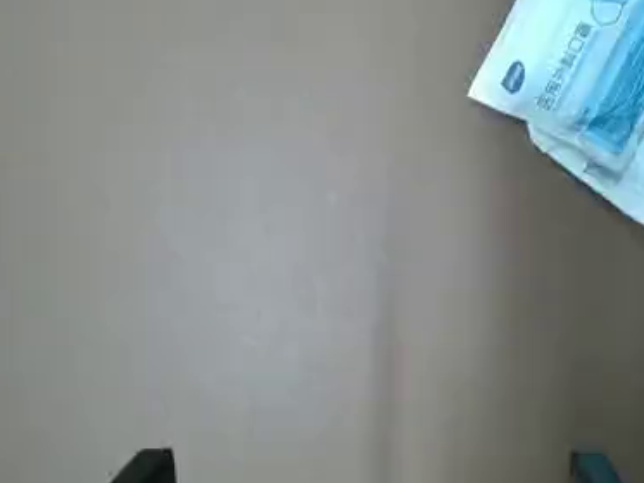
Query: What distance is the brown bench located at (201, 164) from the camera at? Reply in plain English.
Result: About 60.6 centimetres from the camera.
Query: Report the depth difference of point (254, 482) with respect to point (441, 150). Reply in plain English.
Result: Point (254, 482) is farther by 8.7 centimetres.
Query: What's the z-distance of point (330, 463) from the camera? Reply in plain English.
Result: Maybe 65.0 centimetres.
Query: how much farther is point (201, 409) compared to point (605, 99)
Reply in plain English.
Result: Around 12.4 centimetres deeper.
Query: What distance separates point (214, 107) from the camera? Reply in plain English.
Result: It's about 59.4 centimetres away.
